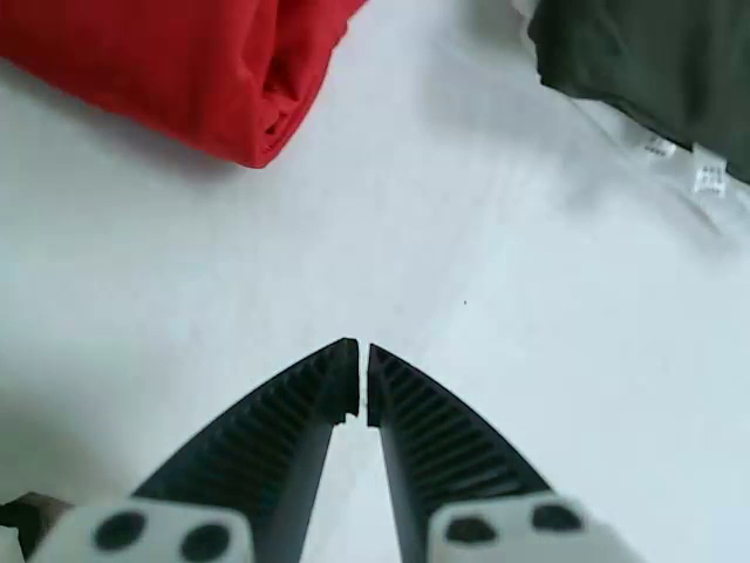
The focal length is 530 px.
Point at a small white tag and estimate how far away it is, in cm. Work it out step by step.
Location: (654, 146)
Opposite edges: (644, 140), (672, 154)
Span in the image = √((672 − 644)² + (154 − 140)²) = 31 px
Real span ≈ 1.1 cm
Distance = focal length × real span ÷ span in the image = 530 × 1.1 ÷ 31 = 18.8 cm
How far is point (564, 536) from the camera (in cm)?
7.2
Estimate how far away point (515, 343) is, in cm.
20.7
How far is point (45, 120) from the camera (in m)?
0.16
